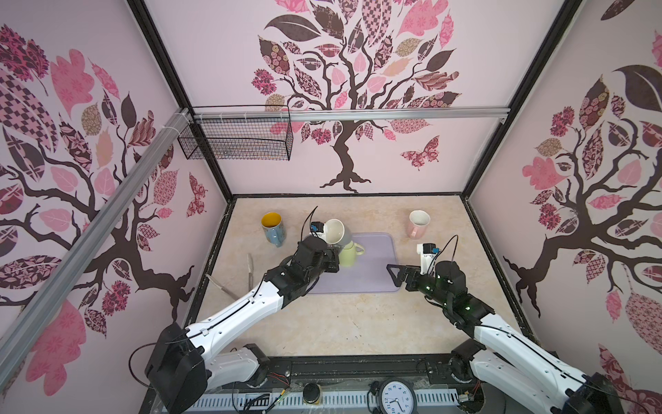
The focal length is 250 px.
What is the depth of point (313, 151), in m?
1.110
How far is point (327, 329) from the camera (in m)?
0.847
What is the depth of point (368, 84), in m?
0.877
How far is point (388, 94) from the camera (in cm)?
90.8
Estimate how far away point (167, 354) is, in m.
0.447
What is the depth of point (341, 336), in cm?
83.1
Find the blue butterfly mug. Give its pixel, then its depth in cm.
(274, 229), 98.4 cm
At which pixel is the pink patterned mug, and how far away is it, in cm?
(416, 226), 98.7 cm
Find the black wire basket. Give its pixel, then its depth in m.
(241, 132), 0.964 m
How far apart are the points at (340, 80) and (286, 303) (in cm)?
74.5
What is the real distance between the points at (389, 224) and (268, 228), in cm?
52.6
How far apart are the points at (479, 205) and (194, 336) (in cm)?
121.8
